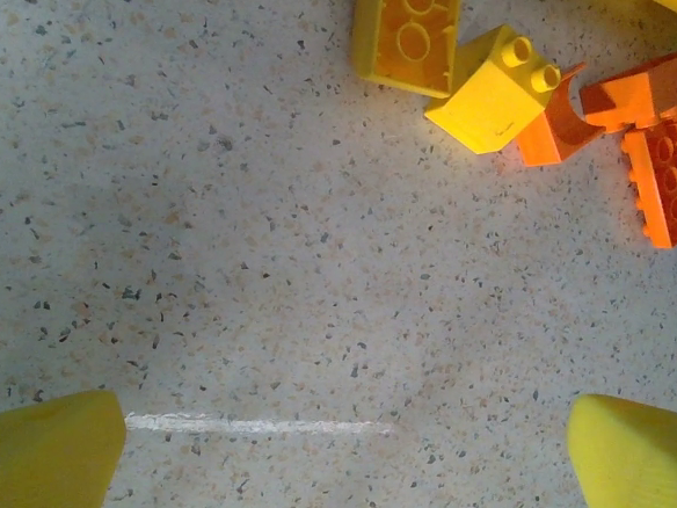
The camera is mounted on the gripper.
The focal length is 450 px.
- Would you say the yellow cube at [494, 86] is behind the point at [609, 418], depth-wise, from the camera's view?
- yes
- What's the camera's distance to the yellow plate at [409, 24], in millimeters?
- Looks like 149 millimeters.
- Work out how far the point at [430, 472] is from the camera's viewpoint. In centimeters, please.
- Estimated at 19.6 centimeters.
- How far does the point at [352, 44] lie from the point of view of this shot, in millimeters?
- Looks like 163 millimeters.
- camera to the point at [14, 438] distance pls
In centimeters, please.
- Estimated at 6.9 centimeters.
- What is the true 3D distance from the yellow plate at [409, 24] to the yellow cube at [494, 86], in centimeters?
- Roughly 3.8 centimeters.
